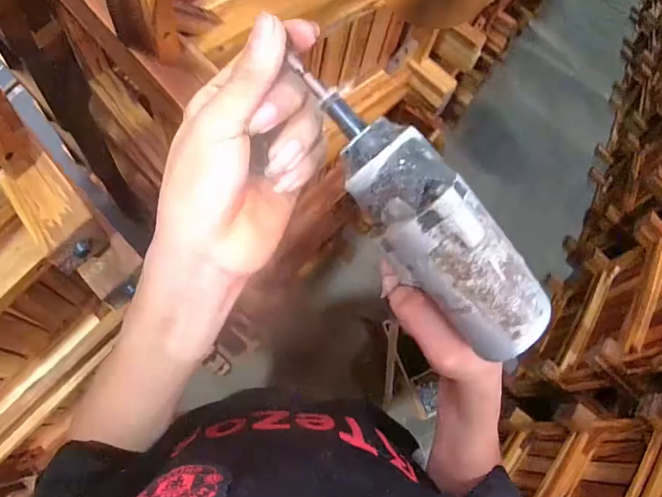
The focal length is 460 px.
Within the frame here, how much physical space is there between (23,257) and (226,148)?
0.233 metres

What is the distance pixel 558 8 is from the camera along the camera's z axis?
2345 mm

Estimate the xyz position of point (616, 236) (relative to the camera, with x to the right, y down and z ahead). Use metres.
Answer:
(1.060, -0.022, 1.444)

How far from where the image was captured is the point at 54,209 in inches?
10.75

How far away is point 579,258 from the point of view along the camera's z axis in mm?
1689

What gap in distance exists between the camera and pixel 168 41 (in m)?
0.308

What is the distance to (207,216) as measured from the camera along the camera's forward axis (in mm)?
206

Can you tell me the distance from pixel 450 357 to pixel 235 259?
0.128 m

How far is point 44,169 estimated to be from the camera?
0.926ft

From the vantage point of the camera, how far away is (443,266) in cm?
20.1

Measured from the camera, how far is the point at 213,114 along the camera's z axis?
0.643ft

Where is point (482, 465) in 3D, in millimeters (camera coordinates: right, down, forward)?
(139, 191, 356)

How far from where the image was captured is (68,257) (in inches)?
11.10

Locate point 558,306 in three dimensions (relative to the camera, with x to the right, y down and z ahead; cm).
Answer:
(89.8, 23.7, 162.6)
